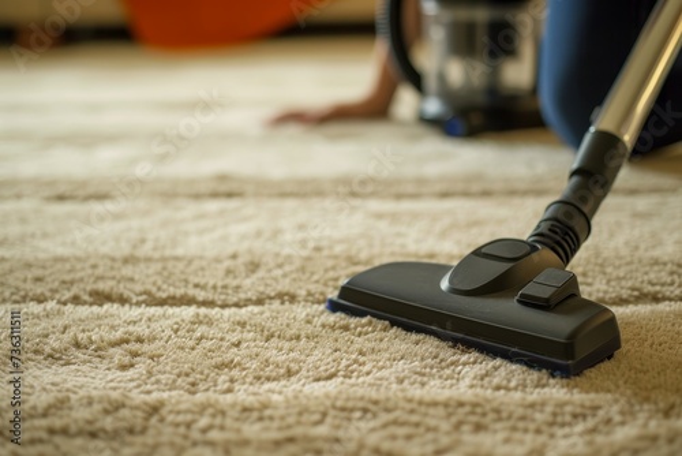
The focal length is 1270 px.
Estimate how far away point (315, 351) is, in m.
1.176
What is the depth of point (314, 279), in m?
1.373
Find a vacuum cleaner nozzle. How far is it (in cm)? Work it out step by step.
Location: (491, 305)
Endpoints: (347, 283), (617, 326)
Size in pixels = √((617 − 347)² + (326 − 283)²) = 273 px
Real size ≈ 25.0 cm
Distance from the camera = focal length × real size / size in pixels = 1270 × 25.0 / 273 = 116.3 cm
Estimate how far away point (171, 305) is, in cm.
131.5
